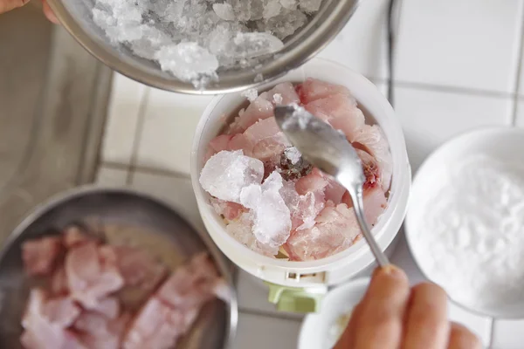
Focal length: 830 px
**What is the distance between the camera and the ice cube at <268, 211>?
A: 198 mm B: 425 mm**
B

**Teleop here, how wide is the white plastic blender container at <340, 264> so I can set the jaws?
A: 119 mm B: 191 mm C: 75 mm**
A

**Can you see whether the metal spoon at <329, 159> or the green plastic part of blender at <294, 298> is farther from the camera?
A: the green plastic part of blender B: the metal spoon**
A

